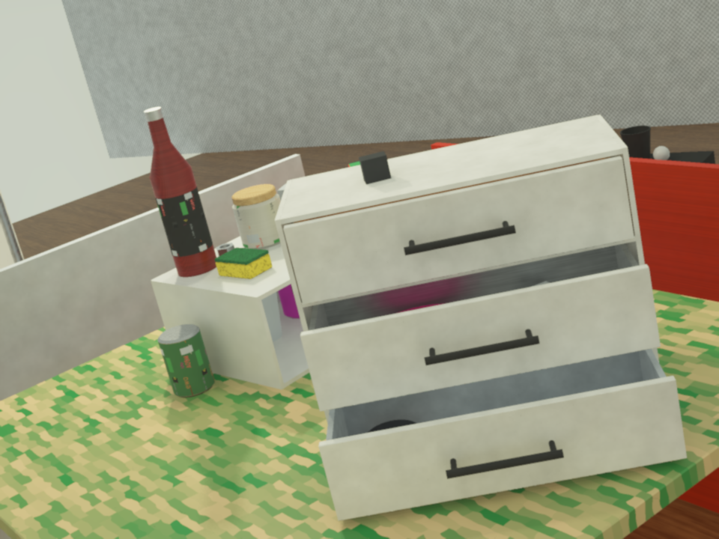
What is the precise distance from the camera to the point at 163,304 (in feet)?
6.727

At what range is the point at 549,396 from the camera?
5.274 ft

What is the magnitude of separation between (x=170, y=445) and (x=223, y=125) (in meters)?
5.217

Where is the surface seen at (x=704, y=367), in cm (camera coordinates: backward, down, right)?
(-163.6, 14.3, 50.1)

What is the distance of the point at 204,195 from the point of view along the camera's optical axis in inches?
101.46

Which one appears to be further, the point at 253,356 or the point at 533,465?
the point at 253,356

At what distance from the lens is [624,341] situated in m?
1.439

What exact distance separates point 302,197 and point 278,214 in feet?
0.230

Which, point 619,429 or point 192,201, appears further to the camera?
point 192,201

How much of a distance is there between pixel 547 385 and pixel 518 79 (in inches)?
164.85

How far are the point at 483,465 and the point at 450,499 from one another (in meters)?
0.084

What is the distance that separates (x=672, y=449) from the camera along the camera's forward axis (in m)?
1.405

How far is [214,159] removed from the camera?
266.84 inches

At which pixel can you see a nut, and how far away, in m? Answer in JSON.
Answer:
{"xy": [224, 248], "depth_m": 2.076}

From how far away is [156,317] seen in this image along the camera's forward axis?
2.548 metres

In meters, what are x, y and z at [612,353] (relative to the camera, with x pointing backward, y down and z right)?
(-1.445, 0.108, 0.324)

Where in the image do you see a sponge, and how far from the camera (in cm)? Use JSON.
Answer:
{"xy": [243, 263], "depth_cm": 192.3}

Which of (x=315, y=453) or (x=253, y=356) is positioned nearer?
(x=315, y=453)

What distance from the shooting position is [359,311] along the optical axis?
5.420ft
